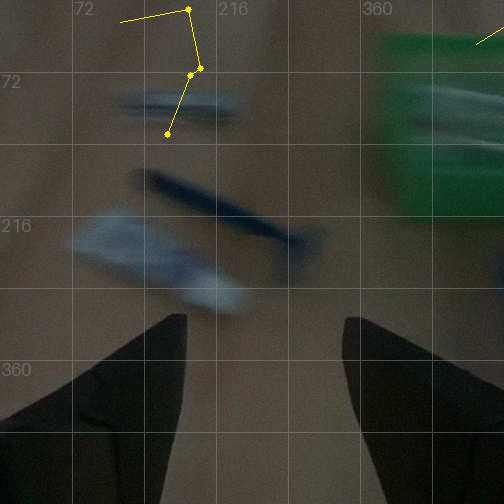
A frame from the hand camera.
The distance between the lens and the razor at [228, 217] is 25.5 cm.
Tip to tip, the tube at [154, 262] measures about 10.4 cm.
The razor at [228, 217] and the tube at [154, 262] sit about 5.0 cm from each other.
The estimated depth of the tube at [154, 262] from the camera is 23.5 cm.
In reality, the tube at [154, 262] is 2.8 cm wide.
